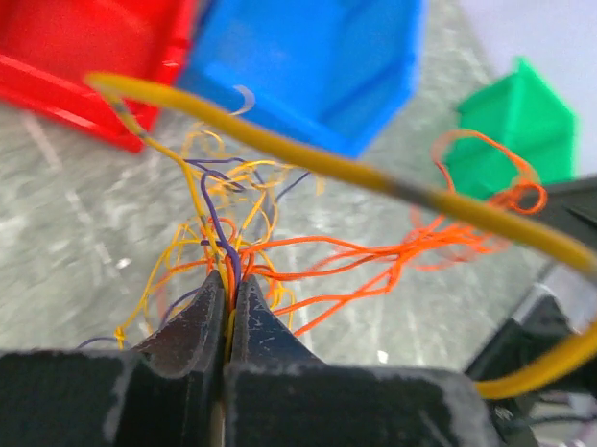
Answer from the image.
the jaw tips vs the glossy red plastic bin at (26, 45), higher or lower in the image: lower
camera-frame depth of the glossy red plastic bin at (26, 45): 28.7 cm
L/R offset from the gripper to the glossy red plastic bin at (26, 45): left 15.5 cm
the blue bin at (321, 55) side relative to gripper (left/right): right
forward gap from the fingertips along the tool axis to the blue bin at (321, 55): 33.1 cm
